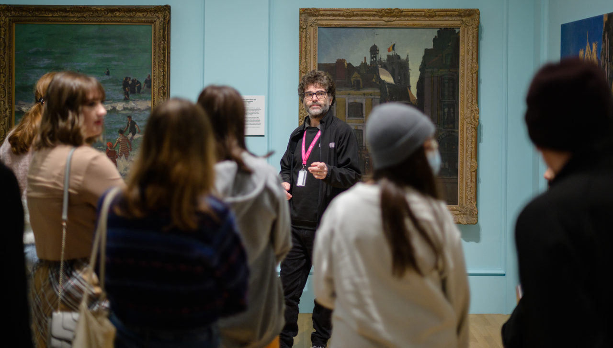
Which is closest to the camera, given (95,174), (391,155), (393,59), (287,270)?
(391,155)

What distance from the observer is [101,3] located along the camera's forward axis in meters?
5.37

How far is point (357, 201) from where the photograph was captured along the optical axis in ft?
5.84

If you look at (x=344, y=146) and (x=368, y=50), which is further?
(x=368, y=50)

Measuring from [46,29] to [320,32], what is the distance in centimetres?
286

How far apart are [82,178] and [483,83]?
444cm

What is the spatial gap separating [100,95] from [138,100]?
3168 millimetres

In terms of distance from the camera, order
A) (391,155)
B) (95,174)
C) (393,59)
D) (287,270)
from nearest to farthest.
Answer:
(391,155)
(95,174)
(287,270)
(393,59)

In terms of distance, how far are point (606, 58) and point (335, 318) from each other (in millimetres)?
3522

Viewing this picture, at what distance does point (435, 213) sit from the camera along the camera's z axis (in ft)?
5.81

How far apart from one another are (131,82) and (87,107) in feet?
10.7

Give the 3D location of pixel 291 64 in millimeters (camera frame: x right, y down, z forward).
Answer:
(-154, -1148, 5371)

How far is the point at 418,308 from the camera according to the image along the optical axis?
178 cm

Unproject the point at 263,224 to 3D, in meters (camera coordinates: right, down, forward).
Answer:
(-0.18, 0.21, 2.10)

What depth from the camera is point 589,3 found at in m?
4.41

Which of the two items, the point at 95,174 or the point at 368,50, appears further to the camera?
the point at 368,50

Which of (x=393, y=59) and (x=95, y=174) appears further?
(x=393, y=59)

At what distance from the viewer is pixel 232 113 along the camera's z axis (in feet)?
6.95

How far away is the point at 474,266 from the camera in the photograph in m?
5.50

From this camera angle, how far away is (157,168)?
5.25 feet

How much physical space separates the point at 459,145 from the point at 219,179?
12.9 ft

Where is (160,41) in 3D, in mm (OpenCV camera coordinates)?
(-1522, -1377, 5301)

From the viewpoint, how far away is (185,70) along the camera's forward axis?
212 inches
